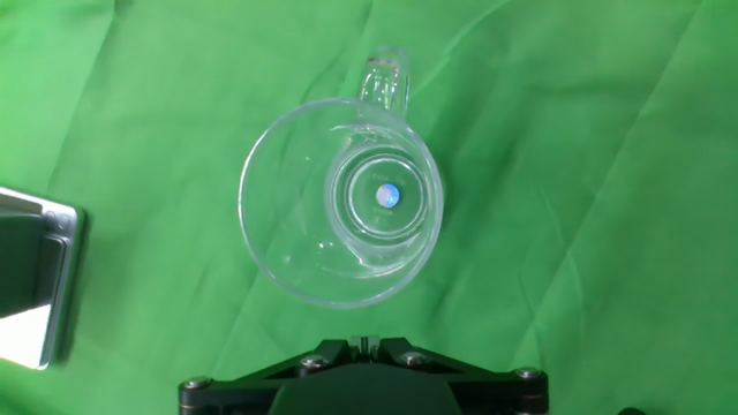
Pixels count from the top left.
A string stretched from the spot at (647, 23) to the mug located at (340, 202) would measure 21.9 cm.
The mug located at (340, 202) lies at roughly 35.7 cm from the camera.
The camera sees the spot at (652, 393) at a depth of 32.3 cm.
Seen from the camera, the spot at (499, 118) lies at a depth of 33.4 cm.
